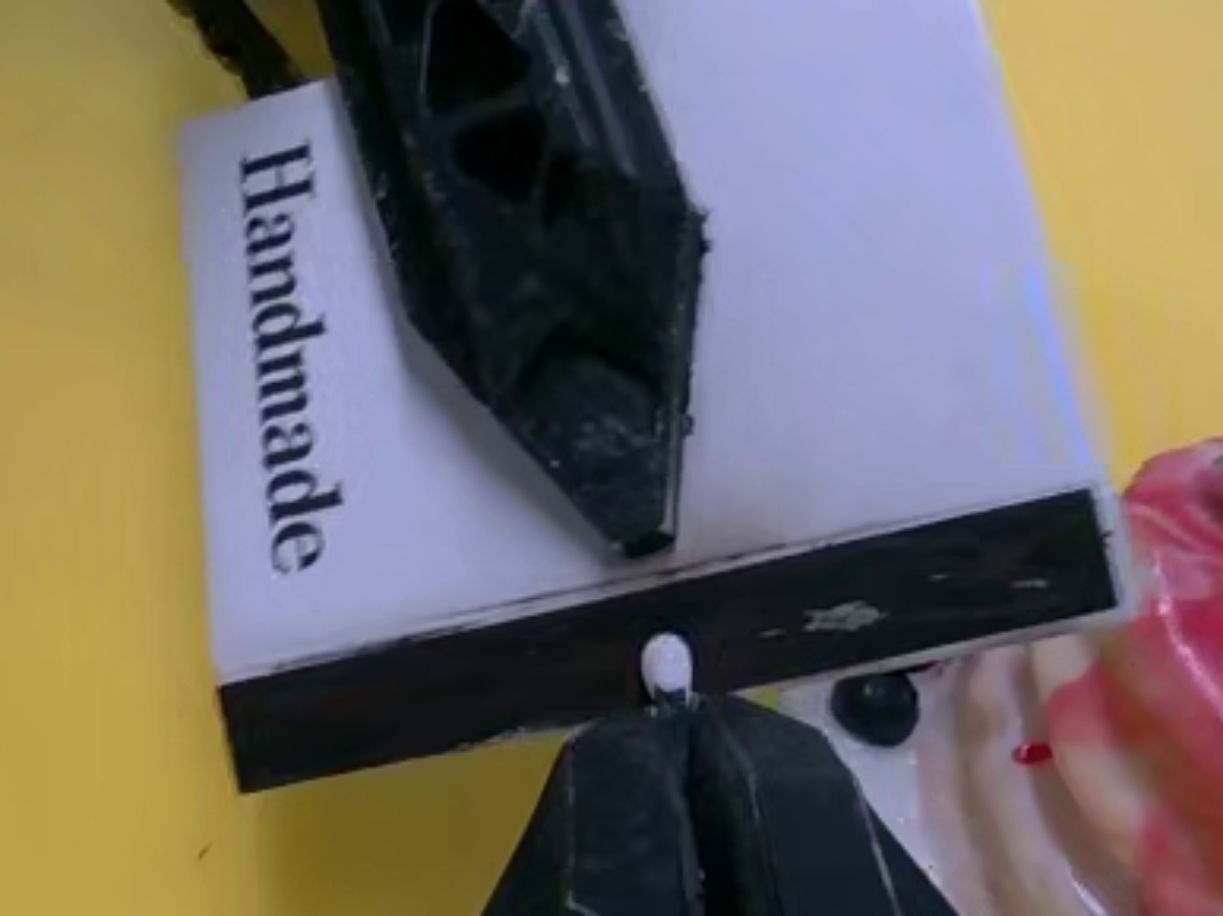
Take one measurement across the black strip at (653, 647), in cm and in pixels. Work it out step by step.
Physical size: about 8.0 cm
Opposite edges: (230, 742), (1103, 548)
Apparent size = sqrt((1103 - 230)^2 + (742 - 548)^2) = 894 px
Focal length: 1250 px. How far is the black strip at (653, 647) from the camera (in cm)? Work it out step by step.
Depth = focal length * physical size / apparent size = 1250 * 8.0 / 894 = 11.2 cm
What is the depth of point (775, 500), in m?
0.109
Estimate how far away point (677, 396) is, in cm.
10.8
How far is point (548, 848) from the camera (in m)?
0.077
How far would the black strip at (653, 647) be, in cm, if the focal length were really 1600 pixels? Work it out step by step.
Depth = focal length * physical size / apparent size = 1600 * 8.0 / 894 = 14.3 cm
